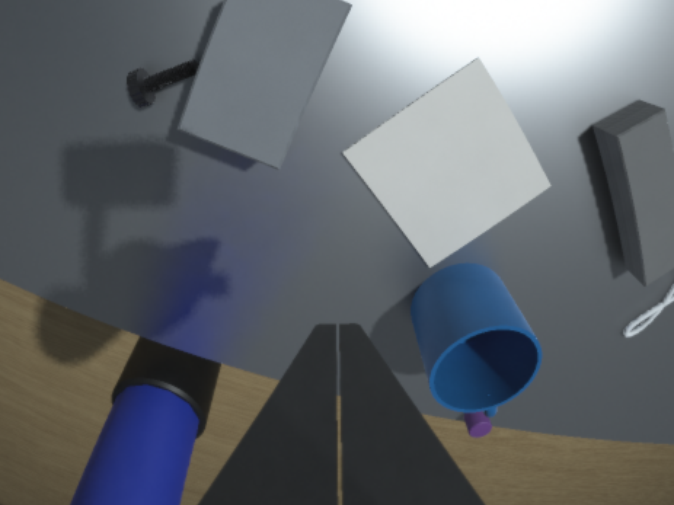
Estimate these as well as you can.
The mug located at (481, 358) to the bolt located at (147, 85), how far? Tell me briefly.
Somewhere around 30.1 centimeters.
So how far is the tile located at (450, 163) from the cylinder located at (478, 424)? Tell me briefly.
Roughly 24.0 centimeters in a straight line.
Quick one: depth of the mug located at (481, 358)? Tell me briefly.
33.0 centimeters.
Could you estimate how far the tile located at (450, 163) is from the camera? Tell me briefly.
The depth is 28.2 centimeters.
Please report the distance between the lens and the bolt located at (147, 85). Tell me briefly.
It's 23.9 centimeters away.
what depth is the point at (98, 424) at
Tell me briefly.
Roughly 132.7 centimeters from the viewpoint.
